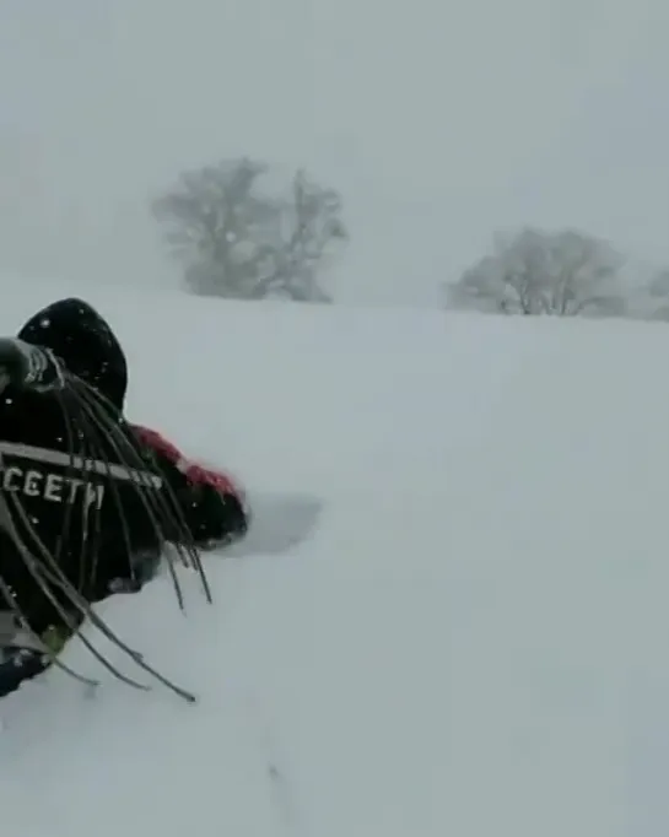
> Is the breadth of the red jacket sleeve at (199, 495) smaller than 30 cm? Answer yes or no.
yes
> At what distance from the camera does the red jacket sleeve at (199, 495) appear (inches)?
162.6 in
